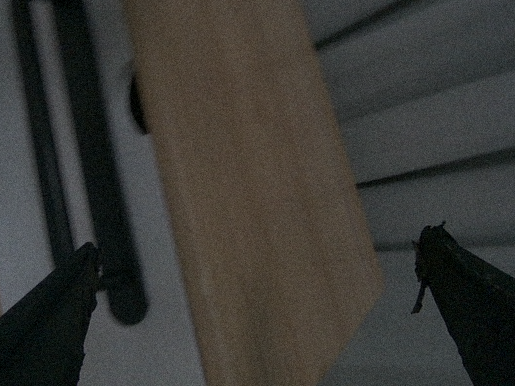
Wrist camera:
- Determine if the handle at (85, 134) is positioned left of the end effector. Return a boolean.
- True
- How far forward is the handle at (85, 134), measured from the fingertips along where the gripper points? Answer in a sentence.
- In the pointing direction, the distance still to close between the jaws and the handle at (85, 134) is 10.6 centimeters.
